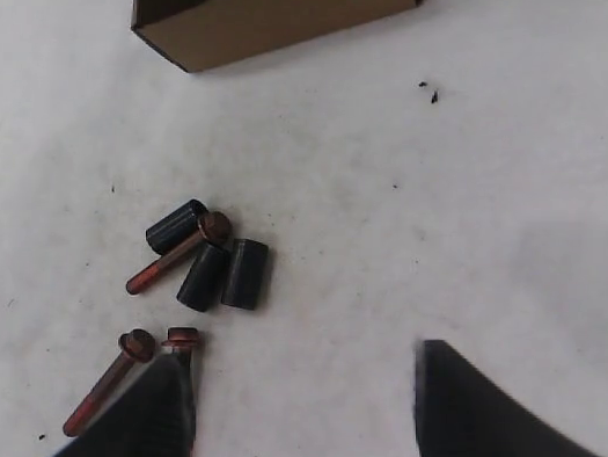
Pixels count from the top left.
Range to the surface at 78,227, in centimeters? About 35.0 centimeters.
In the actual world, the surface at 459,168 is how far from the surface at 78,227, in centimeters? Estimated: 23.0 centimeters.
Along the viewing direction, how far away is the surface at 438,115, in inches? Roughly 10.4 inches from the viewpoint.
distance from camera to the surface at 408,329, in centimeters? It's 24.7 centimeters away.
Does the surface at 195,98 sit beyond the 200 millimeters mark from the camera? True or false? True.
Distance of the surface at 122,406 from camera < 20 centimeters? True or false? True.
